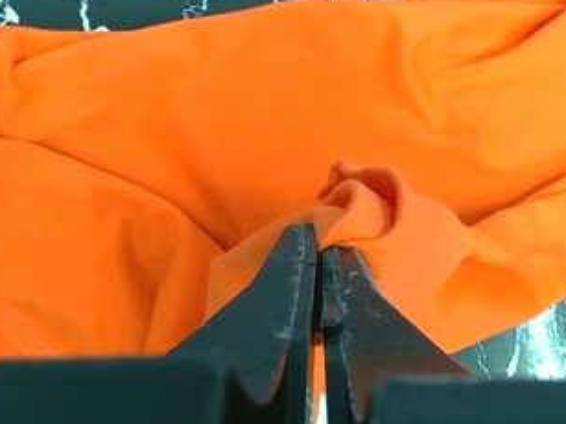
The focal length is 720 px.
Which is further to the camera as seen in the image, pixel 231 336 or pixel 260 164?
pixel 260 164

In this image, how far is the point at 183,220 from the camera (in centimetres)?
35.4

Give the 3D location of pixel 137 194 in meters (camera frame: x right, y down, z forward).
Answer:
(-0.070, -0.009, 0.353)

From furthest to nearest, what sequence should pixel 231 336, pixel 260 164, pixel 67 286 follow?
pixel 260 164 → pixel 67 286 → pixel 231 336

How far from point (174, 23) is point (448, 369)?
314mm

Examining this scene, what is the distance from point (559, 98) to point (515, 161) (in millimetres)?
49

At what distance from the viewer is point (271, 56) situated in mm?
370

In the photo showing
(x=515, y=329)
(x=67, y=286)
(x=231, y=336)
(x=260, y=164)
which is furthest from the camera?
(x=515, y=329)

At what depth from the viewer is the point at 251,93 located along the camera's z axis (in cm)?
36.8

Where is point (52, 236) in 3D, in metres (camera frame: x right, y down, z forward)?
(-0.106, 0.011, 0.341)

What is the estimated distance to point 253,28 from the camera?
369mm

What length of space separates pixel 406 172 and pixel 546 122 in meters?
0.092

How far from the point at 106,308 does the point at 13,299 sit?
0.132 feet

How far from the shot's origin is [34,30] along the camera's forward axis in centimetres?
35.0

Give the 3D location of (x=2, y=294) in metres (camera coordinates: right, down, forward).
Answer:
(-0.125, 0.036, 0.334)

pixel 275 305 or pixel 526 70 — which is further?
pixel 526 70

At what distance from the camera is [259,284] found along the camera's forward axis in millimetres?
110

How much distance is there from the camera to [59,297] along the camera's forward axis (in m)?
0.338

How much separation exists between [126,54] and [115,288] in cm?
11.3

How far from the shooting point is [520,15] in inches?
15.84

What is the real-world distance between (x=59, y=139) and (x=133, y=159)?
0.036 metres

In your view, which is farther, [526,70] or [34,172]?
[526,70]

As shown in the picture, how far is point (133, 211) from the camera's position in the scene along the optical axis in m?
0.351
